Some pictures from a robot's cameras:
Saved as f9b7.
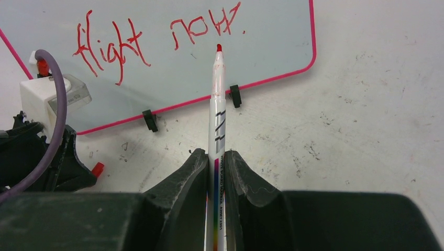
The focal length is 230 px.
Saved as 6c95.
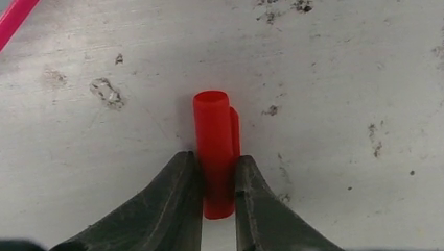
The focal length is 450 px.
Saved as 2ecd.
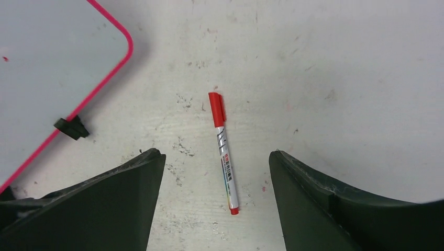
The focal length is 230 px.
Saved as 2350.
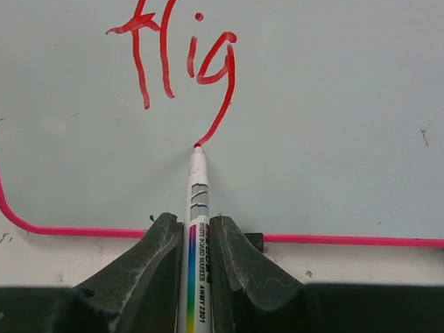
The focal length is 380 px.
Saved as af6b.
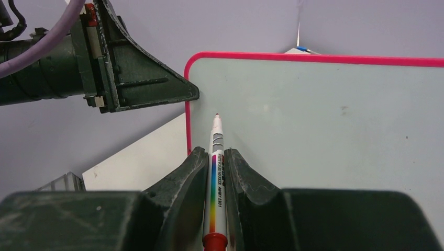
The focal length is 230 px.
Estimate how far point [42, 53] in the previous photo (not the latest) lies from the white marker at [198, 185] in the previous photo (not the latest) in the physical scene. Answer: approximately 10.0cm
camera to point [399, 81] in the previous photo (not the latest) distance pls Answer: approximately 19.1cm
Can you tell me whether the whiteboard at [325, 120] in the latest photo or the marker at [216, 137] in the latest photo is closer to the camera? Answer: the marker
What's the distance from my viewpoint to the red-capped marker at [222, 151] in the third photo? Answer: approximately 26.6cm
